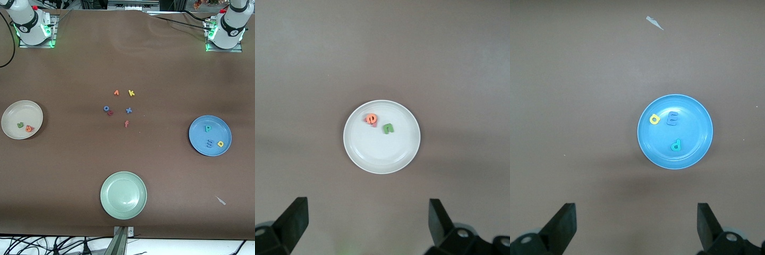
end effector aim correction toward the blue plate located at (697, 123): 13.6 cm to the right; 4.5 cm up
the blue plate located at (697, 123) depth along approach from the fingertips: 39.2 cm
